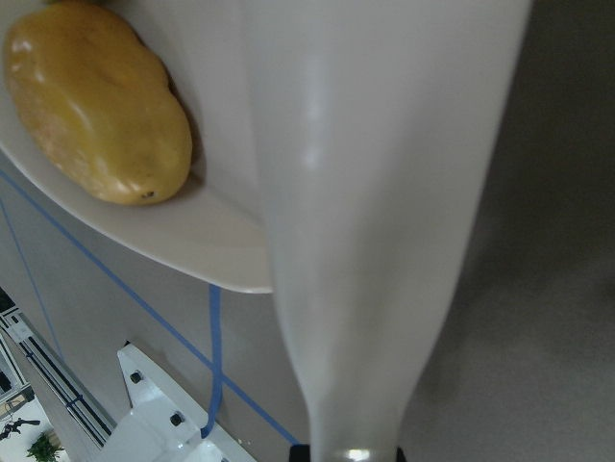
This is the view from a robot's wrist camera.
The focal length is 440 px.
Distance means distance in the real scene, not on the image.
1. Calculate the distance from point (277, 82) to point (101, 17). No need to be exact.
11 cm.
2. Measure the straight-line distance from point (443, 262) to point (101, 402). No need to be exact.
70 cm.
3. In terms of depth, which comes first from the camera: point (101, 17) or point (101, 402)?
Point (101, 17).
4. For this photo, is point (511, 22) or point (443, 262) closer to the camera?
Point (511, 22).
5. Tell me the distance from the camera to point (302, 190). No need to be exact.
14 cm.
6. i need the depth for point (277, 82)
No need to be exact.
13 cm.
